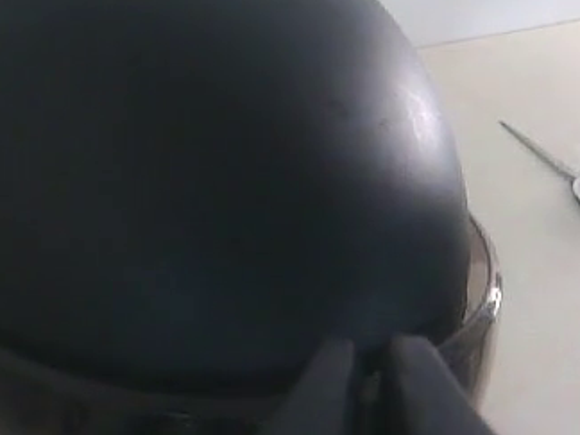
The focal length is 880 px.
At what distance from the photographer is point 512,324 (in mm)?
806

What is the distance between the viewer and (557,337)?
80.5 cm

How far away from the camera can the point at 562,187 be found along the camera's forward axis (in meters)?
1.00

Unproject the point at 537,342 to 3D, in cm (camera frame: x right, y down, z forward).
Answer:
(22.8, 11.6, 79.6)

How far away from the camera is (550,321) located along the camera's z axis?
0.82 meters

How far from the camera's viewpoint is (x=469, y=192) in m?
0.95

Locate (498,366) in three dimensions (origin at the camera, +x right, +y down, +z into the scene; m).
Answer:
(0.183, 0.131, 0.762)

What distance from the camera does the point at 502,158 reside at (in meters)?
1.02

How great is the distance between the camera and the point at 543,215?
0.95 metres

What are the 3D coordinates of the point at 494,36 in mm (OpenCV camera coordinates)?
(299, -265, 1262)

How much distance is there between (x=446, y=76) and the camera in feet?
3.75

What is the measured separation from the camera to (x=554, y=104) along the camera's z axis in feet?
3.78
